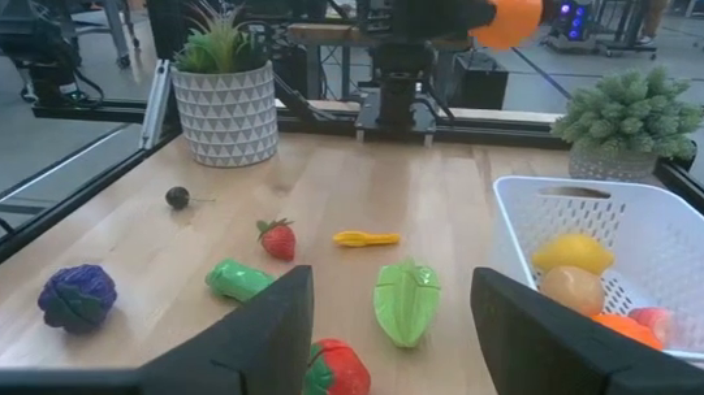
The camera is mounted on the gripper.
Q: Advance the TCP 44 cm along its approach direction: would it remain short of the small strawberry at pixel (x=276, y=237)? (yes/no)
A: no
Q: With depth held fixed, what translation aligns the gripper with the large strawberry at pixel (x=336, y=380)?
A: The gripper is lined up with the large strawberry at pixel (x=336, y=380) once it moves 1.9 cm to the left and 11.6 cm down.
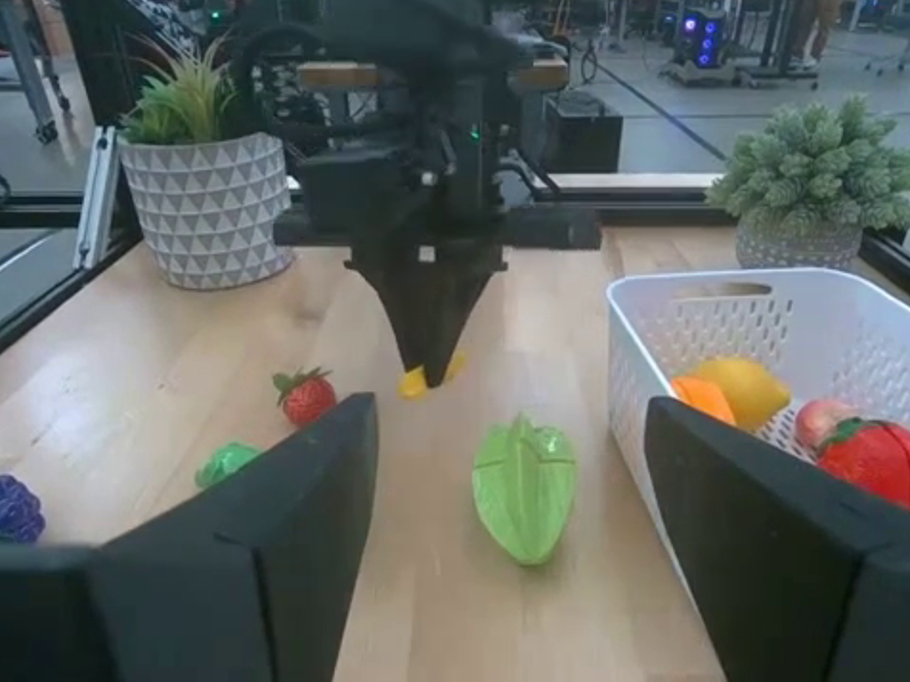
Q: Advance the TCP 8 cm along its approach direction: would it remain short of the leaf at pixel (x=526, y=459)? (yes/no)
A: yes
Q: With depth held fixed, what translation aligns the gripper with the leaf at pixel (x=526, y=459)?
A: The gripper is lined up with the leaf at pixel (x=526, y=459) once it moves 2.3 cm to the right and 10.4 cm down.
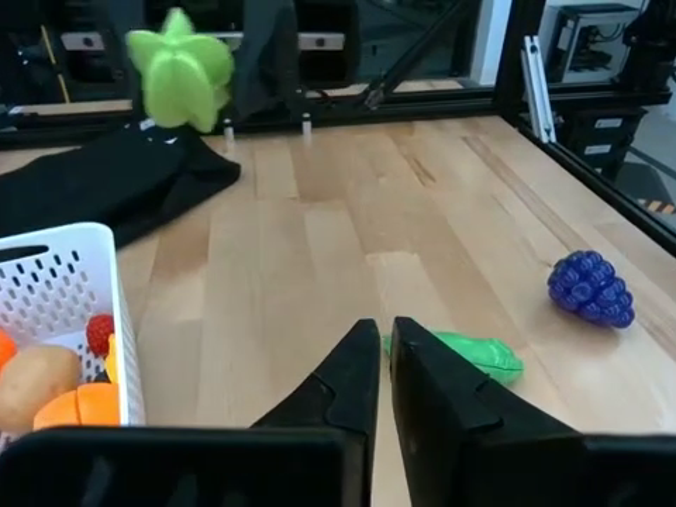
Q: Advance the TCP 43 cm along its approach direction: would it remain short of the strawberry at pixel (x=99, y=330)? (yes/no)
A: no
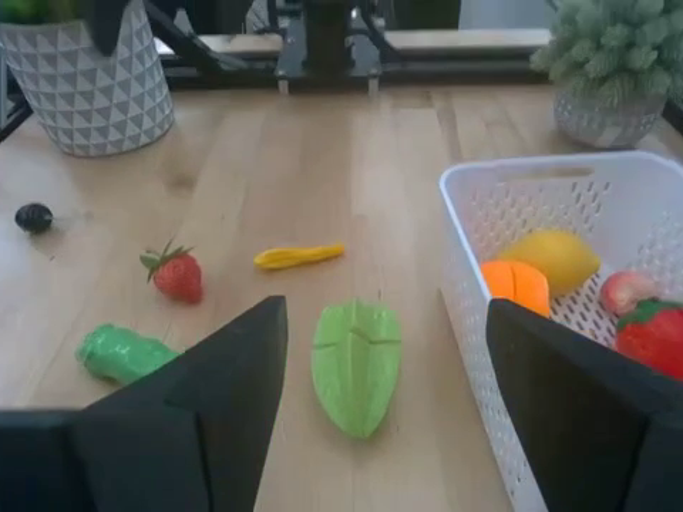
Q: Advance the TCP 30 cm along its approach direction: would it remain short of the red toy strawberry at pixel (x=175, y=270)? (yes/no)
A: no
